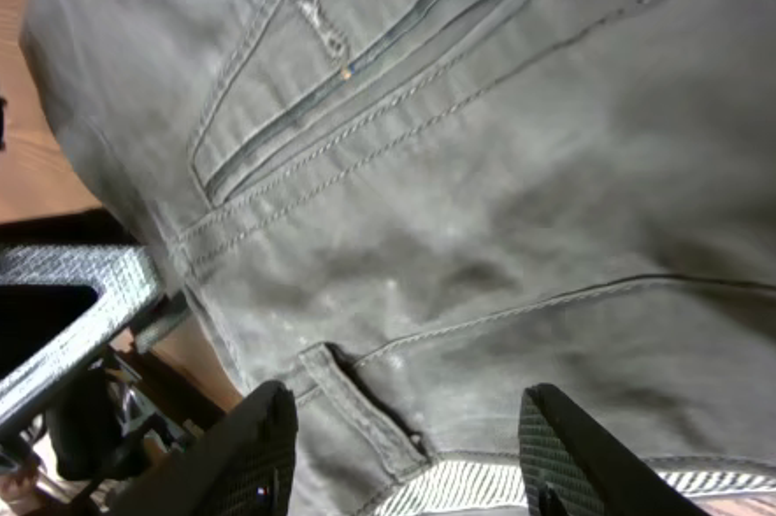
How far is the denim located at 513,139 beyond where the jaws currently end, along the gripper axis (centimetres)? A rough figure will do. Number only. 5
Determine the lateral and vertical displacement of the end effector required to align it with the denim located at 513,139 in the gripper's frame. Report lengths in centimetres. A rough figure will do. right 2, up 3
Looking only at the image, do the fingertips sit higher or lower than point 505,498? higher
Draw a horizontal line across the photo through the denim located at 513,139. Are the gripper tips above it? no
